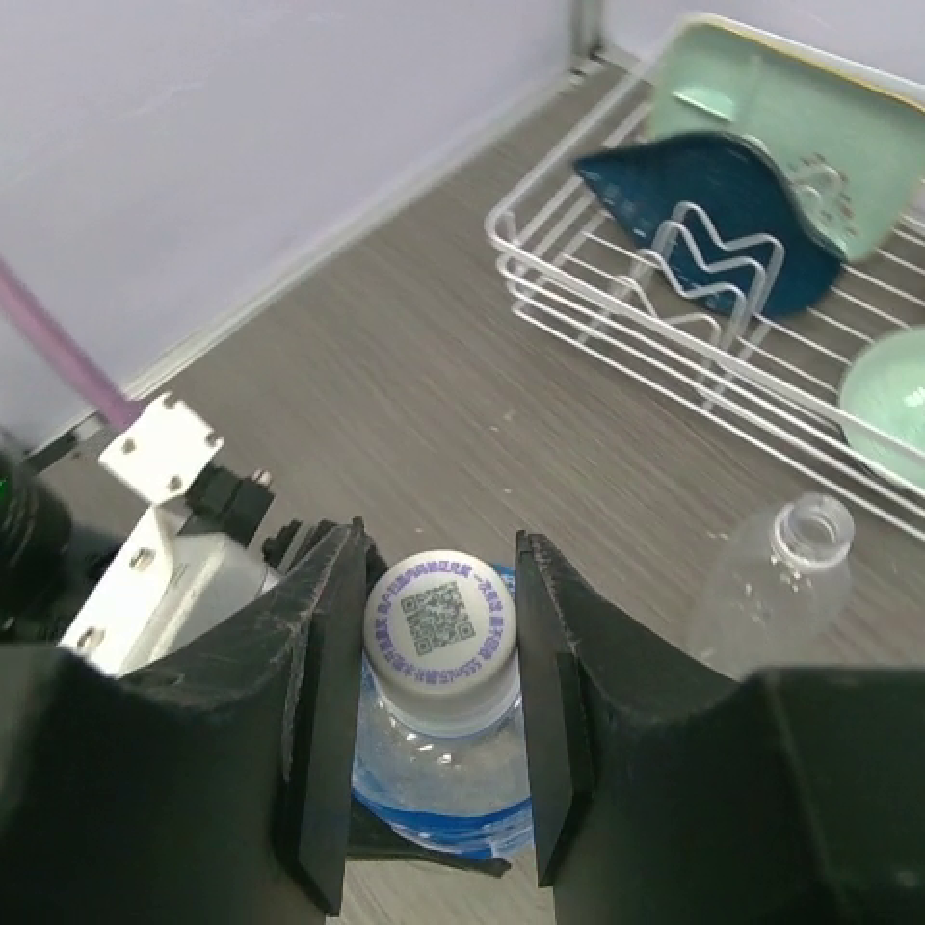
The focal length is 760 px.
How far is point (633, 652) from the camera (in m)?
0.087
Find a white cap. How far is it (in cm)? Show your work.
Pixel: (440, 611)
Edge pixels: (435, 551), (446, 736)
Size in pixels = √((446 - 435)² + (736 - 551)²) = 185 px
True size ≈ 3.3 cm
Distance = focal length × true size / size in pixels = 760 × 3.3 / 185 = 13.6 cm
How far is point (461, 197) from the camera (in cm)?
72.0
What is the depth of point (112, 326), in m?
0.685
